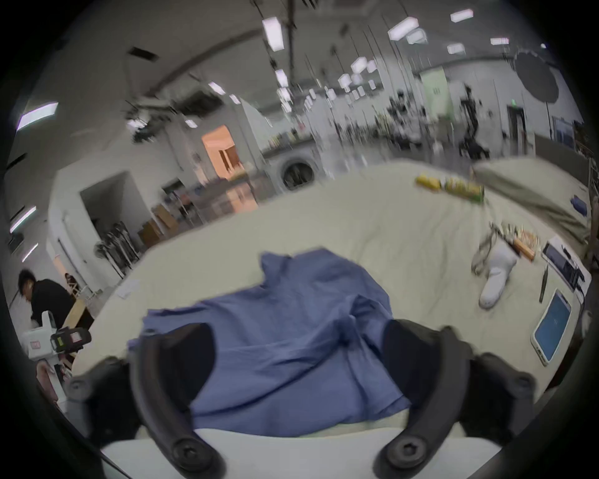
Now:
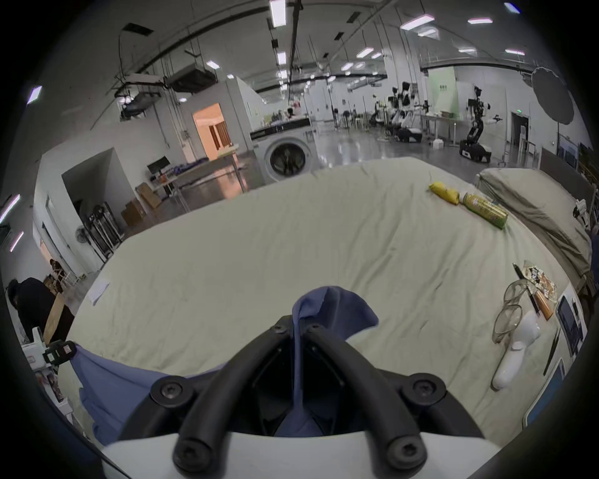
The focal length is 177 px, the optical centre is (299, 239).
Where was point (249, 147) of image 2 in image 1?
[258, 167]
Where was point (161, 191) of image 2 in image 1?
[177, 213]
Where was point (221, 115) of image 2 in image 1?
[229, 137]
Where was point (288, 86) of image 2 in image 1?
[292, 107]
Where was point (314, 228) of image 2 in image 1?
[323, 219]
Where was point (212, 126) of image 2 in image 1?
[222, 151]
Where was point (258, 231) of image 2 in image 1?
[280, 226]
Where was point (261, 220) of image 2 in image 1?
[281, 219]
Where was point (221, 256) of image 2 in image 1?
[251, 245]
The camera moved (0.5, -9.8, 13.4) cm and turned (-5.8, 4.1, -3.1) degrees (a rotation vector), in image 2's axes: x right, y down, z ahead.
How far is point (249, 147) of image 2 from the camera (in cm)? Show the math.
Same point in image 1: (258, 167)
Lens distortion: too large to triangulate
Depth ≈ 576.5 cm
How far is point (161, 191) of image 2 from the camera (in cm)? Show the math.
Same point in image 1: (177, 213)
Lens distortion: too large to triangulate
Depth ≈ 456.8 cm
